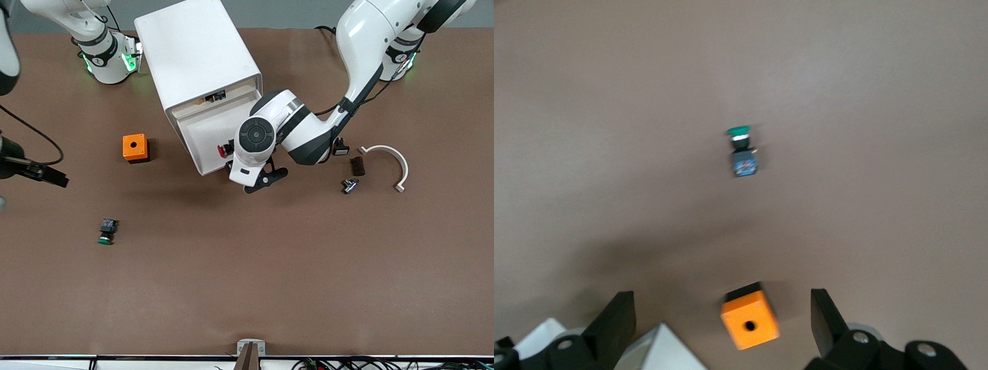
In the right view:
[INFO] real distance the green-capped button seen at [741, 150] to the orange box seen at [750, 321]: 296 mm.
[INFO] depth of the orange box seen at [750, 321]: 517 mm.
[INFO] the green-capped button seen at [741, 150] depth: 482 mm.
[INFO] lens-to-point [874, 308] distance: 555 mm.
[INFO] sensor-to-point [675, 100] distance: 491 mm.
